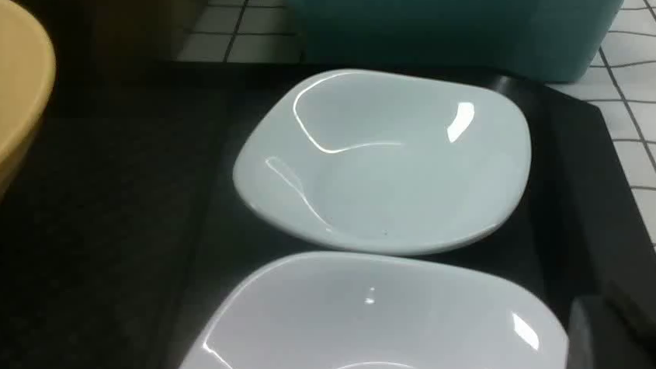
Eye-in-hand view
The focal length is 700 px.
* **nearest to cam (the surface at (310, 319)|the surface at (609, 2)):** surface at (310, 319)
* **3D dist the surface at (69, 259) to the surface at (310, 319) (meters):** 0.119
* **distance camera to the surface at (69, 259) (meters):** 0.318
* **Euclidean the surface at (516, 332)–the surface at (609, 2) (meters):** 0.191
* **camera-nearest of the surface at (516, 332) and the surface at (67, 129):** surface at (516, 332)
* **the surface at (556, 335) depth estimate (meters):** 0.240
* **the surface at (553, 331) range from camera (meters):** 0.241
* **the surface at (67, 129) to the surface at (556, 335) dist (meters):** 0.276
